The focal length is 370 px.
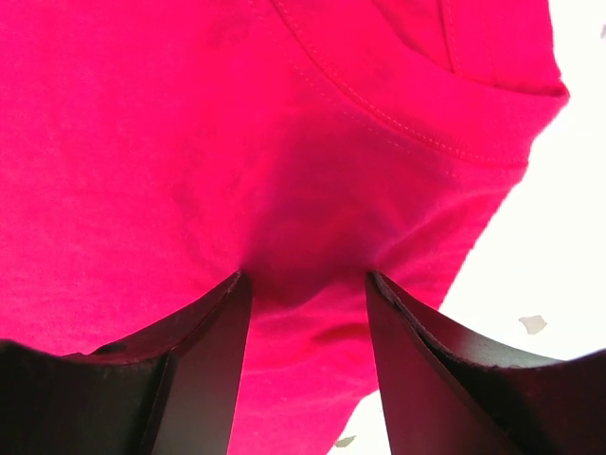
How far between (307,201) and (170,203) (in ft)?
0.15

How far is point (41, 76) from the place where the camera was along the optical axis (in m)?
0.10

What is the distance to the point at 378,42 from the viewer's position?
9.9 cm

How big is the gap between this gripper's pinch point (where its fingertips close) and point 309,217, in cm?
3.0

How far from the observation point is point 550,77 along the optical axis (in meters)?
0.10

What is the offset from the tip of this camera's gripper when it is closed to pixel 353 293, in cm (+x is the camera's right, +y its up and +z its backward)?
(1.9, -0.6, 0.0)

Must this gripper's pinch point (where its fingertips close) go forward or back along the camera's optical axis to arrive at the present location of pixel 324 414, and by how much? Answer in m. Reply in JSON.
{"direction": "forward", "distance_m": 0.061}

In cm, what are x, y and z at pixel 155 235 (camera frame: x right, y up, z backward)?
(-5.6, -0.1, -13.4)

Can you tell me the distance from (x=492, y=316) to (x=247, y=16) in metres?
0.15

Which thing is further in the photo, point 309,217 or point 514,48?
point 309,217

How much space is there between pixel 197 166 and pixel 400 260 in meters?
0.08

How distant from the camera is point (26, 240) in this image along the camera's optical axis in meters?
0.13

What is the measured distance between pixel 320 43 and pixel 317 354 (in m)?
0.13

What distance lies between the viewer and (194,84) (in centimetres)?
10.5

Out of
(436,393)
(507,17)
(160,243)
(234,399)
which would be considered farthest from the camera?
(160,243)

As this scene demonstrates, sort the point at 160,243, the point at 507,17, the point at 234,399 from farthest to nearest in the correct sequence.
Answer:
the point at 160,243 → the point at 234,399 → the point at 507,17

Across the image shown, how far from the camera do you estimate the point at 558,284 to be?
15.6 centimetres

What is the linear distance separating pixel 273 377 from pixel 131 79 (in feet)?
0.46

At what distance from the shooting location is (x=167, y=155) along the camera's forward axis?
0.386ft

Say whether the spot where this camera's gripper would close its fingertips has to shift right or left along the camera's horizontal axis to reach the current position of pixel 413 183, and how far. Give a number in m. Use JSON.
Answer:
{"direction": "right", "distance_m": 0.035}

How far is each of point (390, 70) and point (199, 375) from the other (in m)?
0.09

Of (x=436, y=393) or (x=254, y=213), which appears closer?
(x=436, y=393)

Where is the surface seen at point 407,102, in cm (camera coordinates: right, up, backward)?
(2.8, 3.8, -10.9)

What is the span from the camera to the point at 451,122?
0.11 m

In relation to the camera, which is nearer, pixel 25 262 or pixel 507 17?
pixel 507 17

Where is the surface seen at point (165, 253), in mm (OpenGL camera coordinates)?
(-55, -8, -140)

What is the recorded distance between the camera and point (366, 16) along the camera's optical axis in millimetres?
96
